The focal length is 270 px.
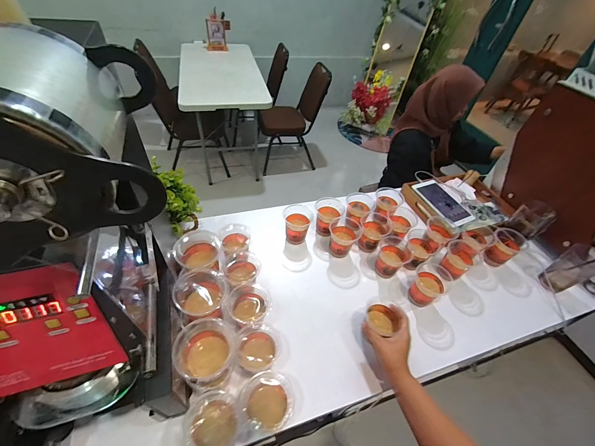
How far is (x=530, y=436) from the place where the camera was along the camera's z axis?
4.039ft

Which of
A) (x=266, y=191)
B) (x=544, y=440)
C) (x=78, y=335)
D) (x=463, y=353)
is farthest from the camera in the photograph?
(x=266, y=191)

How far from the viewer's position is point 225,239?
0.723m

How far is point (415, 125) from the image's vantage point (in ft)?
4.338

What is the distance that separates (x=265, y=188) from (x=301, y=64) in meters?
1.106

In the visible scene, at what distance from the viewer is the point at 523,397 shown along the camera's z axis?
1342 mm

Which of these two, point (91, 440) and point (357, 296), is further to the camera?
point (357, 296)

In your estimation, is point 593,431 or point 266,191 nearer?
point 593,431

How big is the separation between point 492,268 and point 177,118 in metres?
2.154

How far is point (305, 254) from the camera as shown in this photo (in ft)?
2.644

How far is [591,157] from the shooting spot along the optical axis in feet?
2.556

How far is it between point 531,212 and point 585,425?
129.7 centimetres

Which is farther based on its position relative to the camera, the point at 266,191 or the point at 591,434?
the point at 266,191

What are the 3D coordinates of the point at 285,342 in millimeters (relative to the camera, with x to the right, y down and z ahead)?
(-29, 279, 638)

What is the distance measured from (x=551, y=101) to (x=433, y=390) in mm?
1299

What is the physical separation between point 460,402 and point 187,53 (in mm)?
3006

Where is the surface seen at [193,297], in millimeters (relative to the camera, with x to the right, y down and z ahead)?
(-197, 141, 518)

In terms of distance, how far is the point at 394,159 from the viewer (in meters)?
1.398

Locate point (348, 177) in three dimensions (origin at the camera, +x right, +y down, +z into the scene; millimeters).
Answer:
(454, -400, 2416)

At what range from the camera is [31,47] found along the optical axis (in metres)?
0.206

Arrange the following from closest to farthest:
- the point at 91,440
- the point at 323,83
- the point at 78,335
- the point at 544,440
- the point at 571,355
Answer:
the point at 78,335, the point at 91,440, the point at 544,440, the point at 571,355, the point at 323,83

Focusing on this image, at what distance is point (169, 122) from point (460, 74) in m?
1.895

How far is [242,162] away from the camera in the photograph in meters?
2.614
